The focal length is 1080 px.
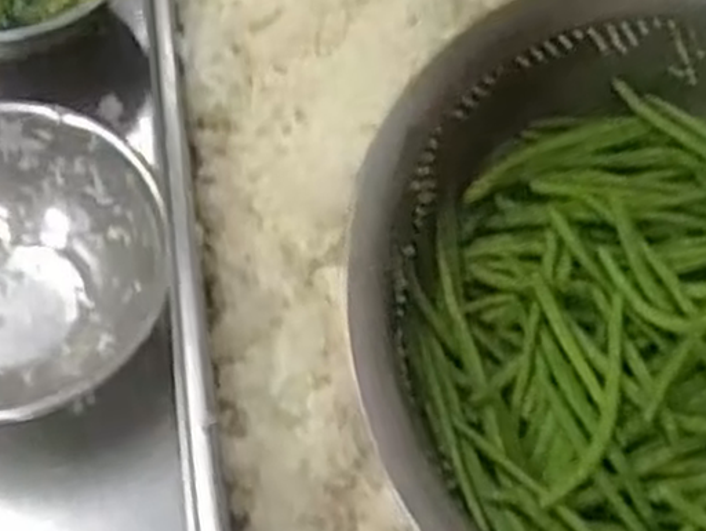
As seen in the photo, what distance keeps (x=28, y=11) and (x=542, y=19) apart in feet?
1.098

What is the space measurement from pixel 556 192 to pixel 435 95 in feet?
0.255

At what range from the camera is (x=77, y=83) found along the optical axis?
689mm

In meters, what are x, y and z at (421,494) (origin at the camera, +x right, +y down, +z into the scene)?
(0.024, 0.080, 0.386)

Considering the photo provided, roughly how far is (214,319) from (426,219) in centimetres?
13.4

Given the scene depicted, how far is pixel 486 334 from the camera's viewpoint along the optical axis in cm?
47.4

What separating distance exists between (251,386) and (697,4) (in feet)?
0.879

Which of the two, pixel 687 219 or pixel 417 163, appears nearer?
pixel 417 163

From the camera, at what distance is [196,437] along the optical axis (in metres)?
0.465

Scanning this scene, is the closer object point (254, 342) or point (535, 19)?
point (535, 19)

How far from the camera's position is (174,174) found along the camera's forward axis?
1.726 ft

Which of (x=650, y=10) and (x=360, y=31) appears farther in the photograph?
(x=360, y=31)

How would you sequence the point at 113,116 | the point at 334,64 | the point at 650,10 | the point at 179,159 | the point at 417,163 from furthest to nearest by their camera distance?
the point at 113,116 > the point at 334,64 > the point at 179,159 > the point at 650,10 > the point at 417,163

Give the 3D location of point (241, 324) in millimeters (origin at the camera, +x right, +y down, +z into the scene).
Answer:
(-56, 30, 541)

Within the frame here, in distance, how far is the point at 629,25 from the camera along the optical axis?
1.591 feet

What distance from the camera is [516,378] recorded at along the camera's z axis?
1.495 ft

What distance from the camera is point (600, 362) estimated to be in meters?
0.449

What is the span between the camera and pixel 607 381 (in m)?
0.446

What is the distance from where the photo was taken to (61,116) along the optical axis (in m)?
0.571

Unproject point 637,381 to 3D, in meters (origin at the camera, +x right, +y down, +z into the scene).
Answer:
(0.113, 0.046, 0.446)

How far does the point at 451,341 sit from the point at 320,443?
88 mm

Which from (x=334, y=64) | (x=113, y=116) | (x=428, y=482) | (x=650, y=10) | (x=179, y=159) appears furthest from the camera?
(x=113, y=116)

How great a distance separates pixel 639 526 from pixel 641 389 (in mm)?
53
